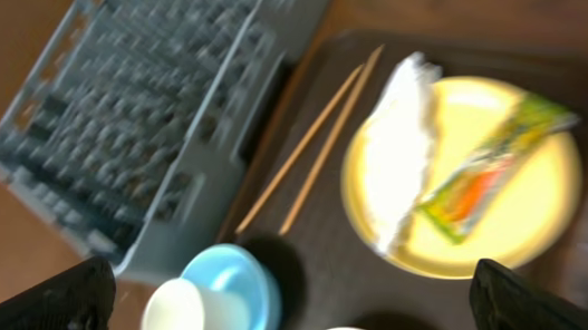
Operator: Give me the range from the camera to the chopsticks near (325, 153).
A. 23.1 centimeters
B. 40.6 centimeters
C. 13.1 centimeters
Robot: B.
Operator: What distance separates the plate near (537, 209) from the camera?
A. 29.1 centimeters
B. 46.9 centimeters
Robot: A.
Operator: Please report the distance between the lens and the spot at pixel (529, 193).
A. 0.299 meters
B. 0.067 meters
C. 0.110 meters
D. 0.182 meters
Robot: A.
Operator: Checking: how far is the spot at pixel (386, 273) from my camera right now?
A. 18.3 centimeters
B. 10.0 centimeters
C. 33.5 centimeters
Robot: C.
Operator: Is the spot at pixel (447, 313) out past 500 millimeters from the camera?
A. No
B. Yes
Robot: A.
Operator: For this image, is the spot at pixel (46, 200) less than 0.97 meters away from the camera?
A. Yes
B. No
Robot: A.
